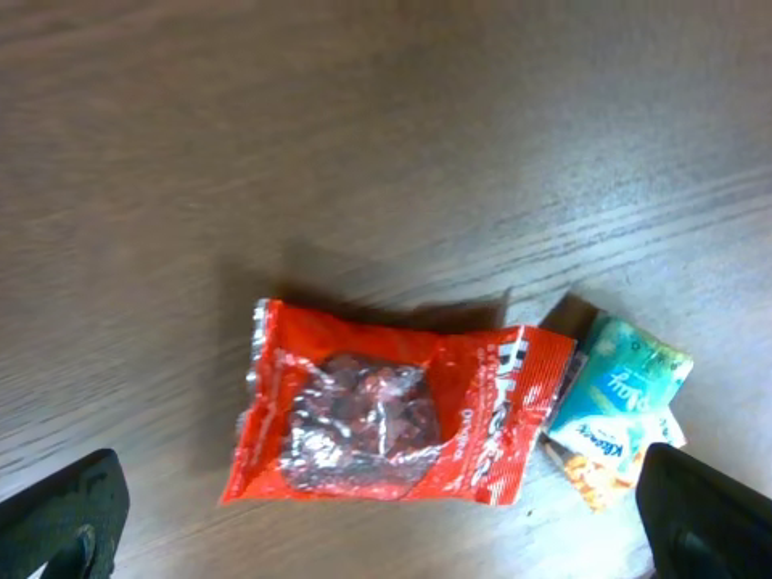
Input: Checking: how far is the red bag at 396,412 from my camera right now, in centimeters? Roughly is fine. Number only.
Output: 25
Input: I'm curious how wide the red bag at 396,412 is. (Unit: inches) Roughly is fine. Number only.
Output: 3
